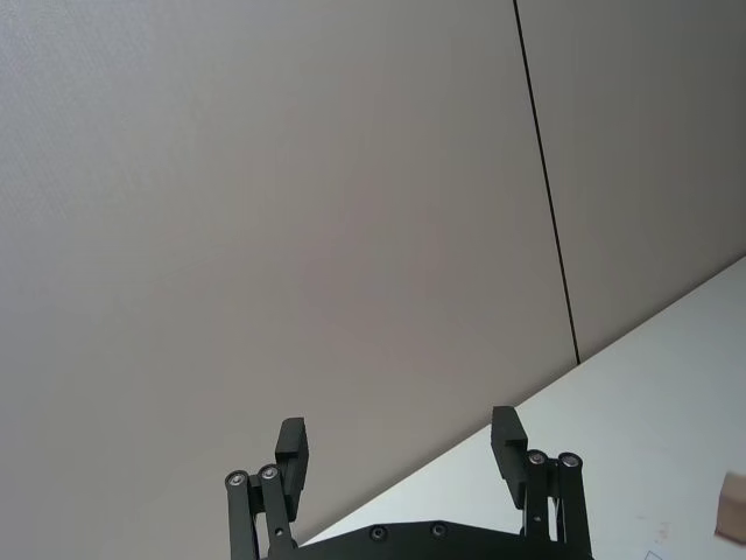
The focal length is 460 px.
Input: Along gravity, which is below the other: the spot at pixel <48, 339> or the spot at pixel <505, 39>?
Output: spot at pixel <48, 339>
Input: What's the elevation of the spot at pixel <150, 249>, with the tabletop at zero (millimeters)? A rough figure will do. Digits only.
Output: 188
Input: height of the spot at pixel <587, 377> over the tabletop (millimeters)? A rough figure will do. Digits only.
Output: 0
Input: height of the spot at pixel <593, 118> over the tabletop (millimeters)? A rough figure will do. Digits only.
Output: 202
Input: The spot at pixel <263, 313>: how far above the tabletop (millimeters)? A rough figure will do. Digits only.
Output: 114
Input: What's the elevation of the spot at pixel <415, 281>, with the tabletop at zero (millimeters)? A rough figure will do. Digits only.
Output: 95
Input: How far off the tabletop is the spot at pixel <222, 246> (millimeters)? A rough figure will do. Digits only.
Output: 176
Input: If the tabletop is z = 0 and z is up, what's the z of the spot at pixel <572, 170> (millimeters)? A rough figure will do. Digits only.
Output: 153
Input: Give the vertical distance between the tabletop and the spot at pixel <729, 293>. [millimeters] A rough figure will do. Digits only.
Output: 0
